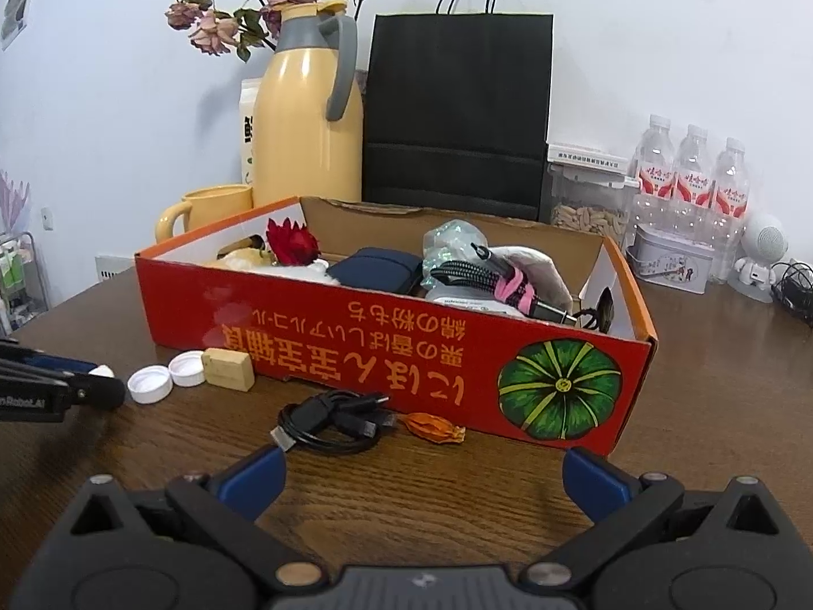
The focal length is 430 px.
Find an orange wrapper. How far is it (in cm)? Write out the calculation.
Pixel: (429, 427)
Edge pixels: (398, 417), (463, 438)
Apparent size = √((463 - 398)² + (438 - 417)²) = 68 px
Physical size ≈ 3.5 cm
Distance = focal length · physical size / apparent size = 430 · 3.5 / 68 = 22.1 cm
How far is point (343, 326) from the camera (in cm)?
21.3
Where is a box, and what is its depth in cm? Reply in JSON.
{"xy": [518, 378], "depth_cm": 19.8}
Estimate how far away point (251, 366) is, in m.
0.24
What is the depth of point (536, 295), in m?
0.26
